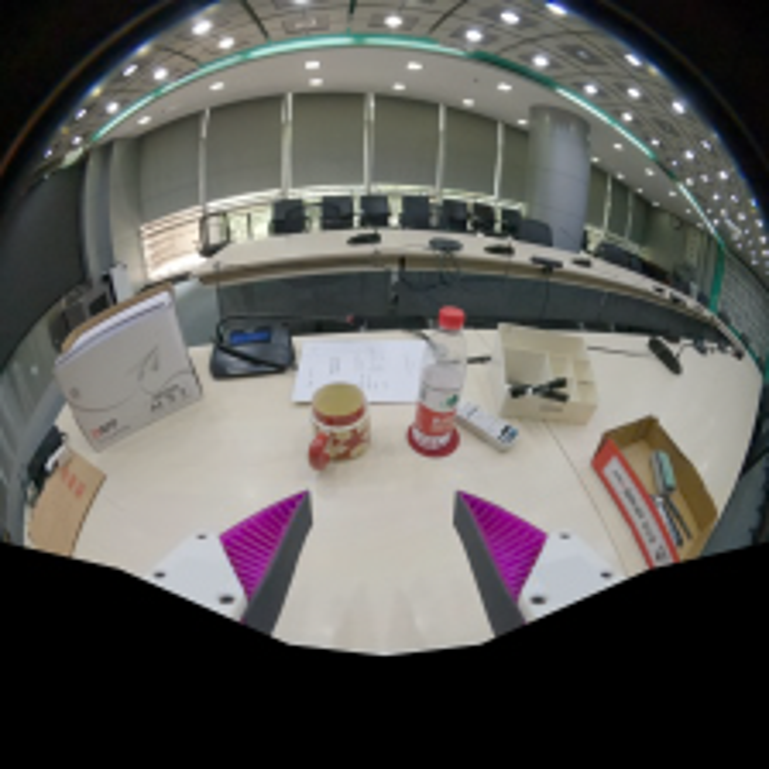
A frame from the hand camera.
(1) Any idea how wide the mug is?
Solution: 3.1 inches
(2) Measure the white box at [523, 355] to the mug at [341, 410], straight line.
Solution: 15.2 inches
